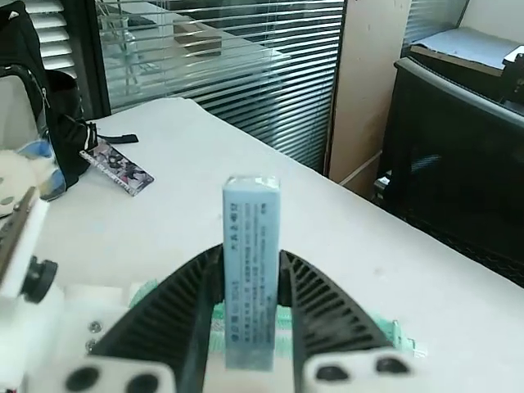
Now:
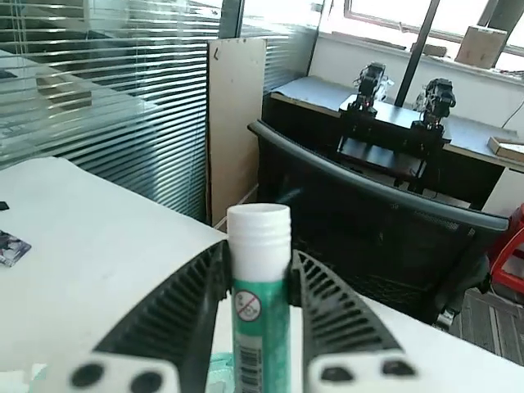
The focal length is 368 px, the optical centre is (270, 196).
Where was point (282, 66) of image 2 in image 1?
[428, 15]
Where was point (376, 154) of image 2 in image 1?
out of view
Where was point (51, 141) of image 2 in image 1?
[182, 83]
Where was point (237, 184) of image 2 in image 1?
[357, 149]
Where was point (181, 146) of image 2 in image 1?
[305, 101]
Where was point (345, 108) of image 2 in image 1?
[511, 59]
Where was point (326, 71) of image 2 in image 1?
[483, 22]
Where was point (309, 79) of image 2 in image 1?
[460, 30]
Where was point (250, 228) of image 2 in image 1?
out of view
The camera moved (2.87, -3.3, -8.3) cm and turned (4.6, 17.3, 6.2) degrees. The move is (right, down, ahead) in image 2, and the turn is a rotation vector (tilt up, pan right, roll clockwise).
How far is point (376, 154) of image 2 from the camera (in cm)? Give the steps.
In image 1: out of view, so can't triangulate
Estimated depth: about 139.8 cm
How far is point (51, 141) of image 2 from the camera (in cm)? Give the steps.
In image 1: (182, 83)
Lens distortion: small
With the camera's turn undone = (182, 83) rotated by (-4.6, -17.3, -6.2) degrees = (43, 120)
Disparity in y = 120 - 141 = -21 px
Pixels from centre = 120 - 196 = -76 px
Depth = (focal length * move down - pixels from centre * move ahead) / disparity = (368 * (-3.3) - (-76) * (-8.3)) / (-21) = (-1214.4 - 630.8) / (-21) = -1845.2 / (-21) = 87.9 cm
